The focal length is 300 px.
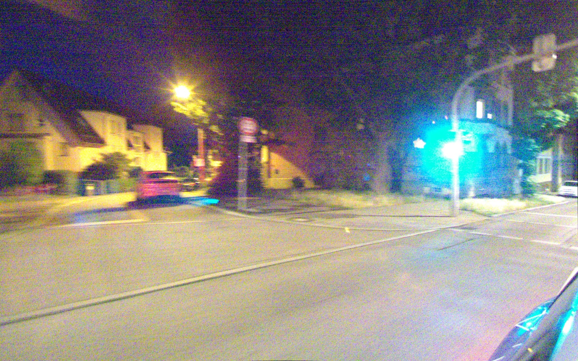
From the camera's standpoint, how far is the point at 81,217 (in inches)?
382

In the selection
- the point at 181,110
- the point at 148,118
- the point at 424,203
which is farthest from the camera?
the point at 148,118

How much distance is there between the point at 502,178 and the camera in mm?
22727

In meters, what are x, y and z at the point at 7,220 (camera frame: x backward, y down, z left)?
(-8.18, 1.16, 7.59)

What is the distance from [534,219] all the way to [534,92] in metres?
10.5

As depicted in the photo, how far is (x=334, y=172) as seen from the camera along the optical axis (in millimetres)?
27475

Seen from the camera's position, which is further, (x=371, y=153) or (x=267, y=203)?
(x=371, y=153)

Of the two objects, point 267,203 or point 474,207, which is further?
point 474,207

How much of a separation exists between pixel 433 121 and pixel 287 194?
41.2 feet

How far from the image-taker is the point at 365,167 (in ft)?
82.4

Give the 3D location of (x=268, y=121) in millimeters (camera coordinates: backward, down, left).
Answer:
(-22602, -4019, 1213)

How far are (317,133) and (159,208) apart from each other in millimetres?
18135

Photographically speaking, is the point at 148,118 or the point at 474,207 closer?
the point at 474,207

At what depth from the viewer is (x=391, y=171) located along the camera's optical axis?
2325cm

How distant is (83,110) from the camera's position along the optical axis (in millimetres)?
32226

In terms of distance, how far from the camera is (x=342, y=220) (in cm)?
906

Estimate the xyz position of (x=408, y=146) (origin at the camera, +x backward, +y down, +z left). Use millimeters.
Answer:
(-22062, -2133, -9084)

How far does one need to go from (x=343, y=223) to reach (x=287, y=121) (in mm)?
19534

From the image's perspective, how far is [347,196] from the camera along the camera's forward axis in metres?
14.5

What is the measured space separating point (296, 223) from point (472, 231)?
4921 millimetres

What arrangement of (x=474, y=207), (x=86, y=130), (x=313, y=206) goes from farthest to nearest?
(x=86, y=130), (x=474, y=207), (x=313, y=206)

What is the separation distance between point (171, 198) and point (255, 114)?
8542 mm

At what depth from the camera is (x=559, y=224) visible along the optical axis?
32.6ft
